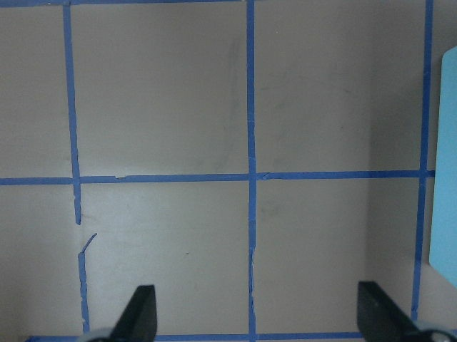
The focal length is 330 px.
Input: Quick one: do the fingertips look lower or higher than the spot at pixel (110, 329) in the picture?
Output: higher
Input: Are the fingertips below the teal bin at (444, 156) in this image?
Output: yes
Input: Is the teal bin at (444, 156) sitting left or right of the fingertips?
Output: right
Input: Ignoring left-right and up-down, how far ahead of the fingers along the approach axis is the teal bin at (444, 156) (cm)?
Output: 27.9 centimeters
